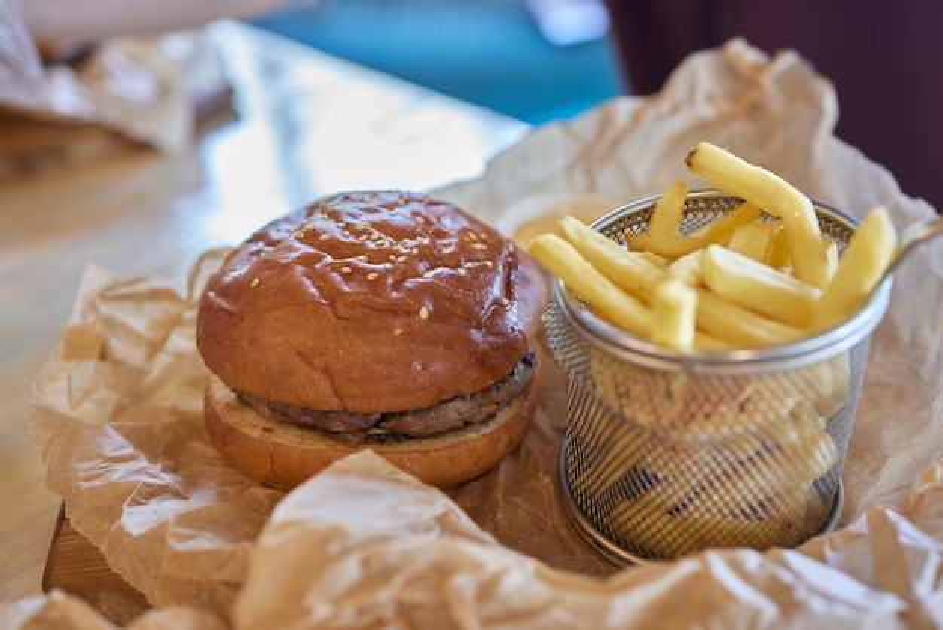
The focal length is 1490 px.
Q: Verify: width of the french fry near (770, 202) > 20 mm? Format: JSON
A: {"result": false}
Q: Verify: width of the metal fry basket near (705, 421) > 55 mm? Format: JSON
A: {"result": true}
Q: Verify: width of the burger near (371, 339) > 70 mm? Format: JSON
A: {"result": true}
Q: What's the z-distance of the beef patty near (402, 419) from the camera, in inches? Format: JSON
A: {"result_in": 17.7}
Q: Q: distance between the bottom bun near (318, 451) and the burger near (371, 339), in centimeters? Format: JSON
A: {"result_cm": 3.8}
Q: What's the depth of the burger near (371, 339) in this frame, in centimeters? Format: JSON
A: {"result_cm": 44.2}
